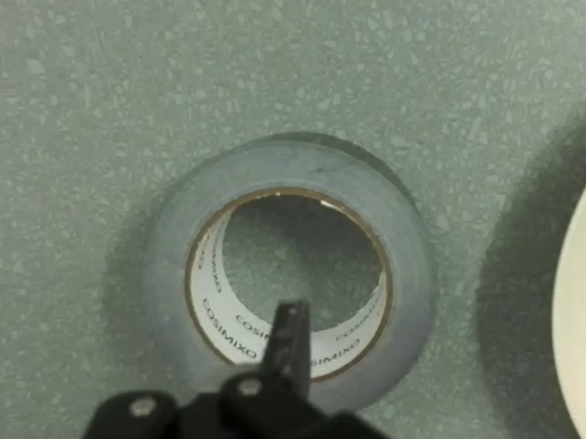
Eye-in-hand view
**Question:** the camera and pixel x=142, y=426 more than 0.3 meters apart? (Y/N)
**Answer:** N

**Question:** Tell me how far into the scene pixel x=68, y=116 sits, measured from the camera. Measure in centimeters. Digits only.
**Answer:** 29.2

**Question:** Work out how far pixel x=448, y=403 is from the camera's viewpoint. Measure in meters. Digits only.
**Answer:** 0.299

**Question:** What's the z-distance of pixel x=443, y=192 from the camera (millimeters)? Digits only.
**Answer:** 278

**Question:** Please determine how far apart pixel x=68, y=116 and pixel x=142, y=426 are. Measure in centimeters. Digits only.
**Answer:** 21.8

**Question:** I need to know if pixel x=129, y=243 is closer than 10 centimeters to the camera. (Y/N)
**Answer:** N

